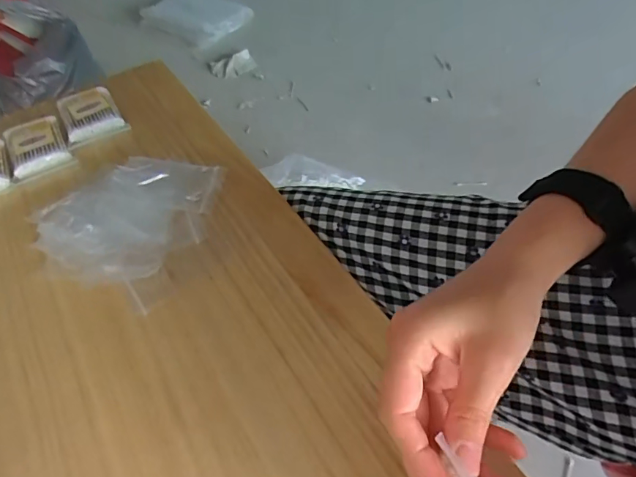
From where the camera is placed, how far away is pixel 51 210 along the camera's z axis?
16.12 inches

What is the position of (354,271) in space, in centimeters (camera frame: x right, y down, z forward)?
(3.2, 2.9, 40.1)

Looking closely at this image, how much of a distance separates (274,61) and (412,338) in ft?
4.392

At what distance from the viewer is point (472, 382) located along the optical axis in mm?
227

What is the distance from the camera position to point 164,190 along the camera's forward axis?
41.8 centimetres

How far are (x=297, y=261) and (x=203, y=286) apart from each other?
8.1 centimetres

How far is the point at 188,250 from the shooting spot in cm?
39.0

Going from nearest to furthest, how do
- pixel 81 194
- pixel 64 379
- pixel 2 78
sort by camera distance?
pixel 64 379
pixel 81 194
pixel 2 78

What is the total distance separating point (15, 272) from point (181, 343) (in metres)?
0.171

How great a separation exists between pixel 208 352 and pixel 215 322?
2.5 cm

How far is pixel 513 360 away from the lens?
230mm

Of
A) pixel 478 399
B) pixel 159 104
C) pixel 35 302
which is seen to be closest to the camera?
pixel 478 399

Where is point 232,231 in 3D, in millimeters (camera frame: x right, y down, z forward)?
(-78, -6, 407)

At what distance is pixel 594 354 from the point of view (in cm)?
33.9

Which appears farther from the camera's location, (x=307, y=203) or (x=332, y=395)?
(x=307, y=203)

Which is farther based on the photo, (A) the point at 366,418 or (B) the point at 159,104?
(B) the point at 159,104

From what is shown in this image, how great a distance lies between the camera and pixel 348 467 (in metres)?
0.290

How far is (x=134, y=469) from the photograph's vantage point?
289 mm

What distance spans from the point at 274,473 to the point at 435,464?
0.119 metres

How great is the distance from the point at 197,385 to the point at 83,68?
4.307 feet

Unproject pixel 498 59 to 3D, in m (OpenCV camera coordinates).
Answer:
(0.617, -0.615, 1.579)

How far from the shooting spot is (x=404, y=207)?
41.2 cm

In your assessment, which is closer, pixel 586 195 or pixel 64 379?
pixel 586 195
